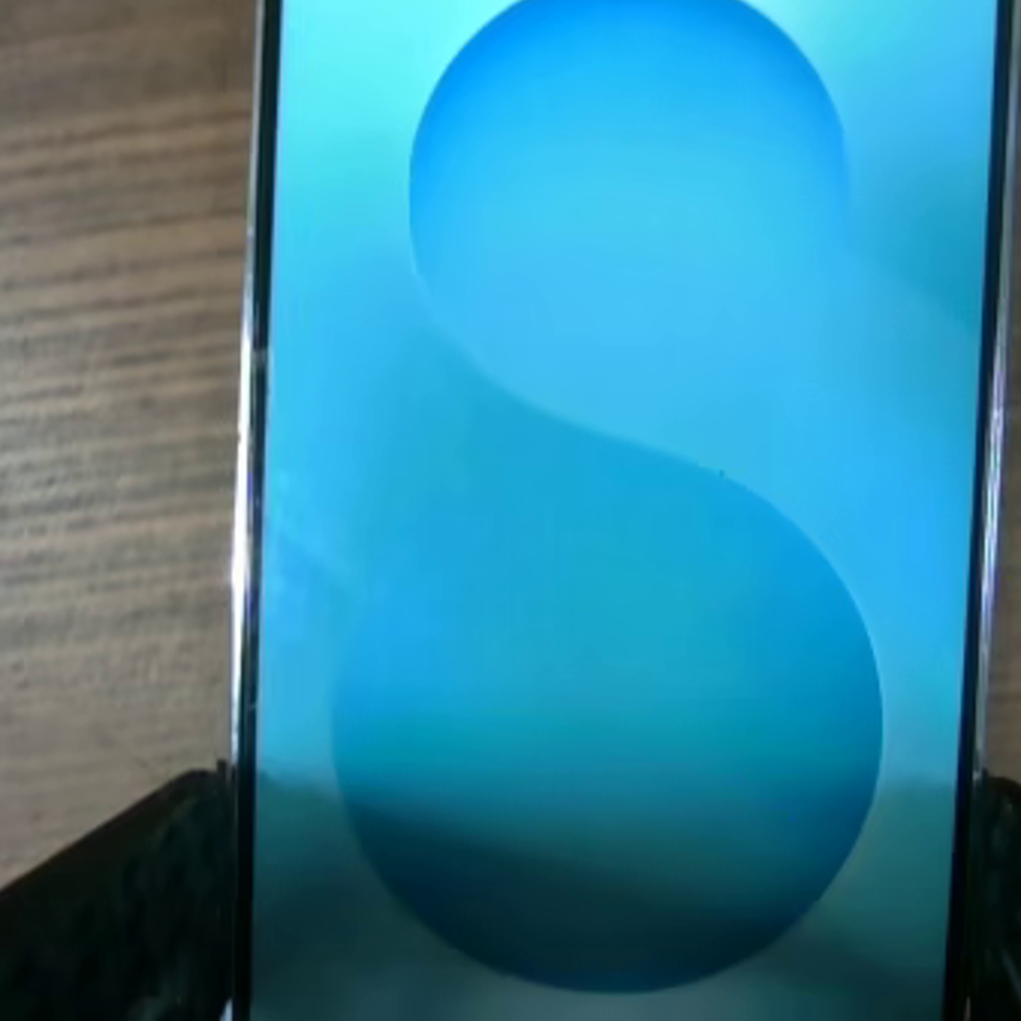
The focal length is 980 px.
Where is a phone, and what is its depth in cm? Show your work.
Position in the image: (624, 356)
Edges: (244, 466), (994, 488)
Apparent size = sqrt((994 - 244)**2 + (488 - 466)**2) = 750 px
Actual size ~ 6.9 cm
Depth = focal length * actual size / apparent size = 980 * 6.9 / 750 = 9.0 cm
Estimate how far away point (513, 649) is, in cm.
8.9
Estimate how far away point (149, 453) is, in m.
0.101
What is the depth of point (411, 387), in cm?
8.8
